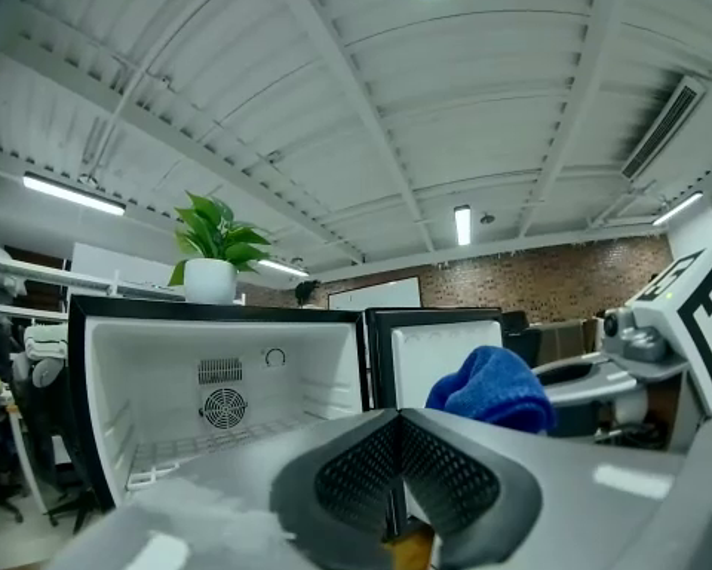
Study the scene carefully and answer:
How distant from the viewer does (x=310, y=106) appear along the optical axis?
5.034 ft

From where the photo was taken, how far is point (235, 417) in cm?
40.0

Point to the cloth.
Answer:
[496, 388]

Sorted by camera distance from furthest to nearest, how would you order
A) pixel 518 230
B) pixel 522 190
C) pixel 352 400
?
pixel 518 230 → pixel 522 190 → pixel 352 400

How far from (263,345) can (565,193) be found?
3545mm

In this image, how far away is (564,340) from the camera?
1.83 m

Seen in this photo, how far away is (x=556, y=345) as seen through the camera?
72.89 inches

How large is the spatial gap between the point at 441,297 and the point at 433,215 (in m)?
1.45

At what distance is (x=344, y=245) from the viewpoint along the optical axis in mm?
3917

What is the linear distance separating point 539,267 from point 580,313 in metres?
1.01

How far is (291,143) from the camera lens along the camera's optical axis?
6.260 ft

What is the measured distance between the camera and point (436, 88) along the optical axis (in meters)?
1.30

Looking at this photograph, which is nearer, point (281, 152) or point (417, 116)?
point (417, 116)

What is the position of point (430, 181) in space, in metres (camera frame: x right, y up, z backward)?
(0.847, 1.227, -2.404)

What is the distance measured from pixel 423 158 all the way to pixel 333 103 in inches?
40.97

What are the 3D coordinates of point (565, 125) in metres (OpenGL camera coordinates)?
(1.735, 1.441, -1.188)

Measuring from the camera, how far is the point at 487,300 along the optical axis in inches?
129.75

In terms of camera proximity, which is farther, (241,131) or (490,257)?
(490,257)
